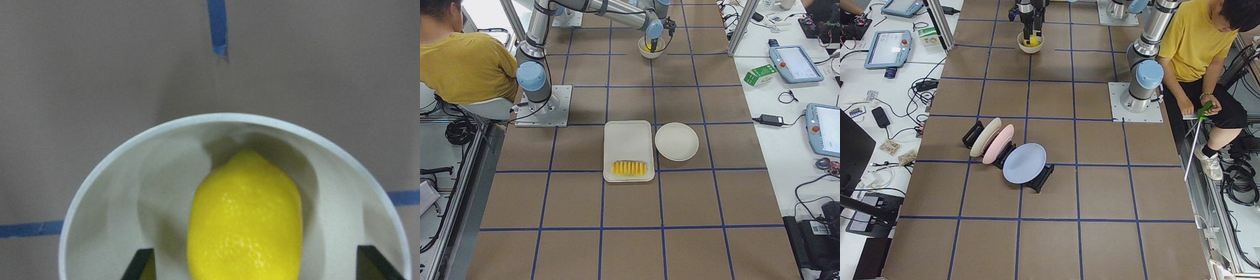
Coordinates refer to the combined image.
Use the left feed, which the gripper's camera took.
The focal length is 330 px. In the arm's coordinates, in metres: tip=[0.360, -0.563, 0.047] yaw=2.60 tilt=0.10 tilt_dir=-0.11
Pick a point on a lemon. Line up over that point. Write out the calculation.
Lemon: pixel (245, 232)
Going straight down, the gripper lands at: (253, 254)
Gap right in the image ≈ -0.004 m
Gap up in the image ≈ 0.014 m
Image right, in the arm's axes = (cos(yaw), sin(yaw)) = (cos(2.60), sin(2.60)) = (-0.857, 0.516)
Image up, in the arm's axes = (-sin(yaw), cos(yaw)) = (-0.516, -0.857)
Move = gap right · image right + gap up · image up = -0.004 · (-0.857, 0.516) + 0.014 · (-0.516, -0.857) = (-0.004, -0.014) m
Target = tip + move = (0.360, -0.563) + (-0.004, -0.014) = (0.356, -0.577) m
Length of the move = √((-0.004)² + (-0.014)²) = 0.015 m
Lined up already (within 0.02 m)? 0.015 < 0.02, so yes
